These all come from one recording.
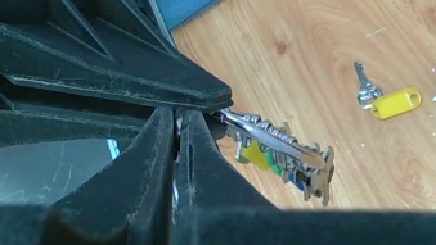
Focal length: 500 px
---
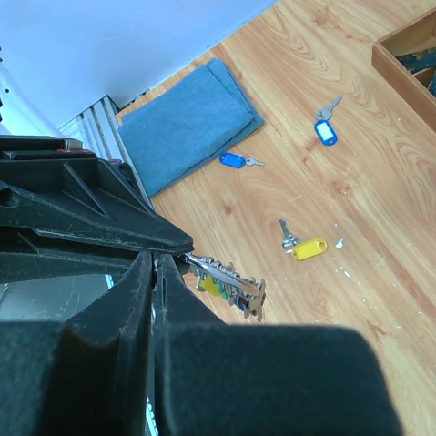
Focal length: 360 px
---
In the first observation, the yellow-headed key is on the right.
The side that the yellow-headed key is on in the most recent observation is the right.
